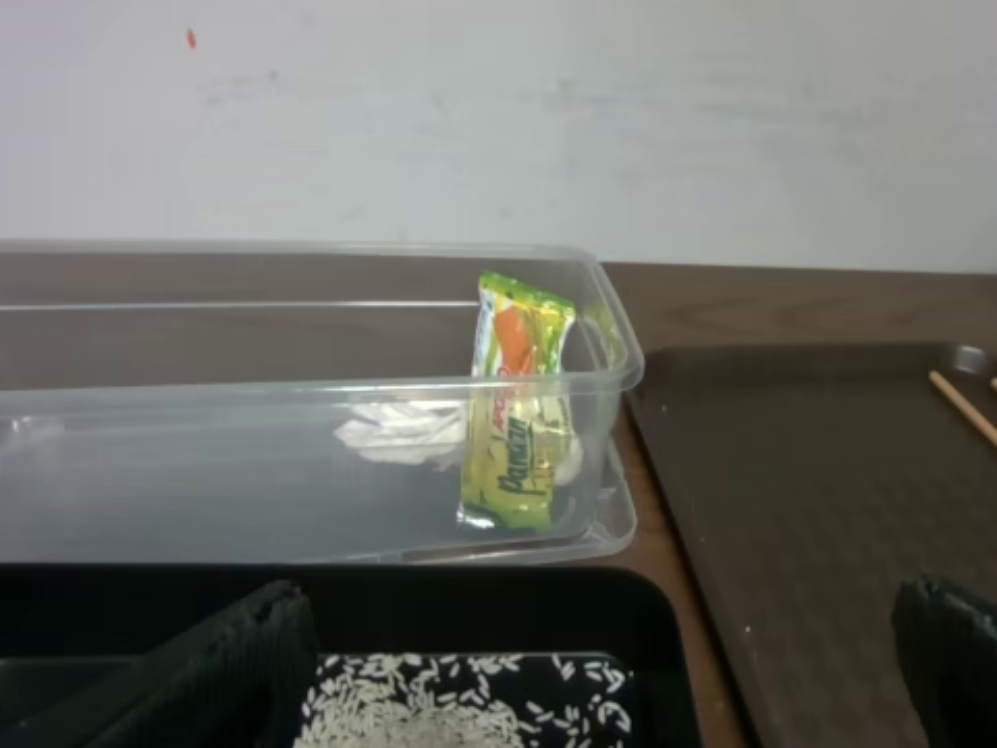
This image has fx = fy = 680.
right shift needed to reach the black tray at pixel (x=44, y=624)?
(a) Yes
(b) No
(b) No
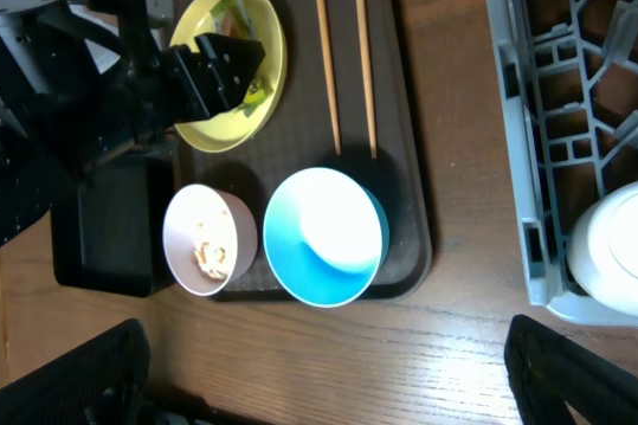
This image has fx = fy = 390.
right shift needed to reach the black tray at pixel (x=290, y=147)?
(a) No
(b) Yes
(a) No
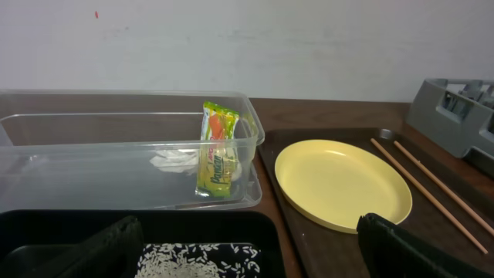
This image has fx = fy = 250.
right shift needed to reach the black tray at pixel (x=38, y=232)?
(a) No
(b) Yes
(a) No
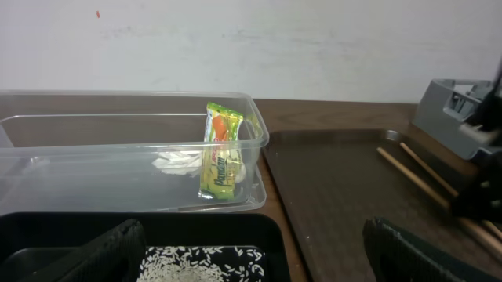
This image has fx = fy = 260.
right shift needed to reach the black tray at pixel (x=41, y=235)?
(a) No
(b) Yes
(a) No
